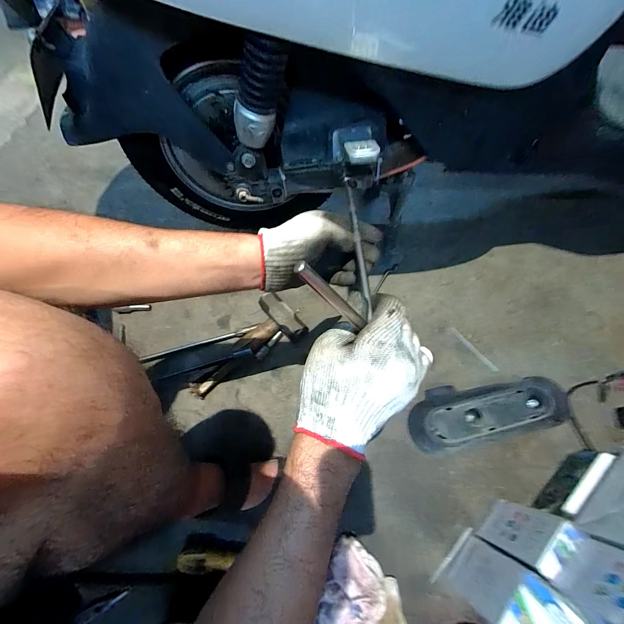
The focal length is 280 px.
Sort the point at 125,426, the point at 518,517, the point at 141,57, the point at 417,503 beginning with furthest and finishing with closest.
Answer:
1. the point at 417,503
2. the point at 518,517
3. the point at 141,57
4. the point at 125,426

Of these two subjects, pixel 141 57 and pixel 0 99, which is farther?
pixel 0 99

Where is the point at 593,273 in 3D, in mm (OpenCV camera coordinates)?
(696, -95, 683)

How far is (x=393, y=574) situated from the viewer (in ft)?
1.438

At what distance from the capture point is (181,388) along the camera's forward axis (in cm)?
56.8

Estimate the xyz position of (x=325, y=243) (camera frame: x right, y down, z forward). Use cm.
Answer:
(1.4, -7.0, 28.3)

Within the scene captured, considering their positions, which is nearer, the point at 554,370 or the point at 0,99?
the point at 554,370

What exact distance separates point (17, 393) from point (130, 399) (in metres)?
0.048

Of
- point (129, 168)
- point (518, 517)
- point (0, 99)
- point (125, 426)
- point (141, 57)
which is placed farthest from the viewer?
point (0, 99)

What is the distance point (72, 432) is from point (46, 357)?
0.036 m

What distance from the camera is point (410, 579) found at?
439 millimetres

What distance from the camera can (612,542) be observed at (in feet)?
1.055

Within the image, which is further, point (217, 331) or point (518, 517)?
point (217, 331)

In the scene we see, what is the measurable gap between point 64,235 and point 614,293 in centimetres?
101.2

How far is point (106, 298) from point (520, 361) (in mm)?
716

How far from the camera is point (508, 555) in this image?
37.7 centimetres

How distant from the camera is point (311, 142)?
0.439 metres

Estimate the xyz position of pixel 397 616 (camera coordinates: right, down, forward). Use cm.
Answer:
(12.4, 44.6, 40.4)

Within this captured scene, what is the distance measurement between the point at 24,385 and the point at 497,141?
0.615 metres

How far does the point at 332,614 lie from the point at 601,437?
568 mm

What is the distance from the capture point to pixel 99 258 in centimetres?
23.6

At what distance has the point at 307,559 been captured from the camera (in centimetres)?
17.3

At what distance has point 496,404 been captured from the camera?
519mm
